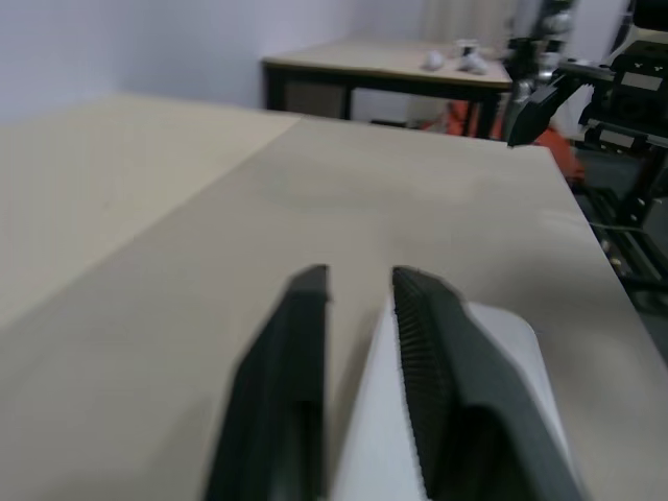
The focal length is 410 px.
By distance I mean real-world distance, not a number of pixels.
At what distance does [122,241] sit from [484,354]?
34.0cm

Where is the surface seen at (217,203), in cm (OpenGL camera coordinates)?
(-11.6, 5.0, -41.0)

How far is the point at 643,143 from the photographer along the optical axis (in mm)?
224

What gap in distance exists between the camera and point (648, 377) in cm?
23.4

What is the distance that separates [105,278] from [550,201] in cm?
43.9

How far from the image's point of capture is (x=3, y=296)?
271mm

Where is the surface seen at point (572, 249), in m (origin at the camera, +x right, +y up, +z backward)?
(0.211, 0.003, -0.363)

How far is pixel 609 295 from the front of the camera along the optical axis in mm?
302

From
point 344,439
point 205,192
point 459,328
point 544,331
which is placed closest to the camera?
point 459,328

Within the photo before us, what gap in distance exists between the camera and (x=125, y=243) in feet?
1.106

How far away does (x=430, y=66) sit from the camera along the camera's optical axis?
3.601ft

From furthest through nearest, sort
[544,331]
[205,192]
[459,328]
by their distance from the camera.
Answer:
[205,192] → [544,331] → [459,328]

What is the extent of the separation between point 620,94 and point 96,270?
1.173ft

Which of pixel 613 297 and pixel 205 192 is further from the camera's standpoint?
pixel 205 192

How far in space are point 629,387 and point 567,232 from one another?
20.0 cm

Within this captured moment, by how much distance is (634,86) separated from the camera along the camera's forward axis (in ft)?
0.723

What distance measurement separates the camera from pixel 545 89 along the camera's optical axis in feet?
0.835

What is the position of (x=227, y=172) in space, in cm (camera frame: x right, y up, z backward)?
(-12.5, 9.3, -48.0)

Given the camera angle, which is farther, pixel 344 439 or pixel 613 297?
pixel 613 297

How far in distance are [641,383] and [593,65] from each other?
185 millimetres

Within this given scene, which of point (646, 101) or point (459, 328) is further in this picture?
point (646, 101)

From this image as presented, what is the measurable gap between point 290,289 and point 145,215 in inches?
13.47

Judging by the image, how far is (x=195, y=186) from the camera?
44.3cm
